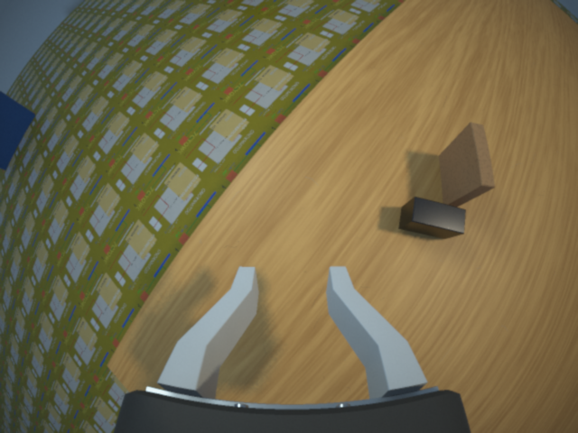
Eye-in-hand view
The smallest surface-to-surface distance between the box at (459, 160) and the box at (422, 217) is 11mm.
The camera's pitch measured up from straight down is 13°.
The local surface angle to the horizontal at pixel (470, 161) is 90°.
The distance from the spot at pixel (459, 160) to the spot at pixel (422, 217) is 74mm.
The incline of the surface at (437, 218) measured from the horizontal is 0°.
